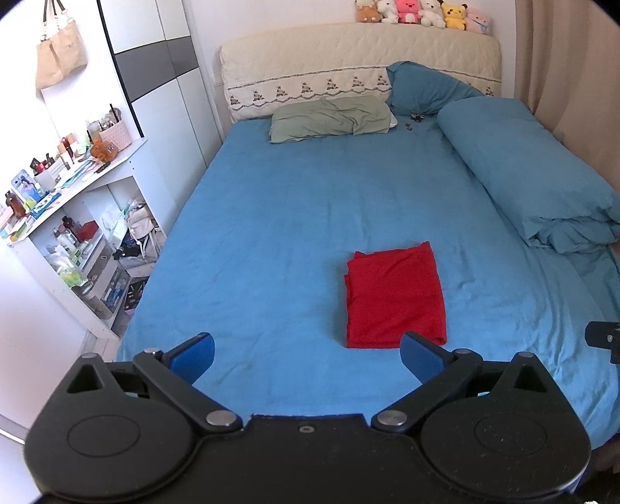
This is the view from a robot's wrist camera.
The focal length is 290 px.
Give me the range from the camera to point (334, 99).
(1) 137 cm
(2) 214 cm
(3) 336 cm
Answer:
(1)
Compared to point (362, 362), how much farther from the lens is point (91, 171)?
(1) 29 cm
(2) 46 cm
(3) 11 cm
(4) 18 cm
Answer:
(1)
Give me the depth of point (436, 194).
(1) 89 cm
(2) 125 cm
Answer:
(1)
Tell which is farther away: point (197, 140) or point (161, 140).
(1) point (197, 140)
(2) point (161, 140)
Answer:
(1)
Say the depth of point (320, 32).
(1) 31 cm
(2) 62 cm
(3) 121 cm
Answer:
(3)
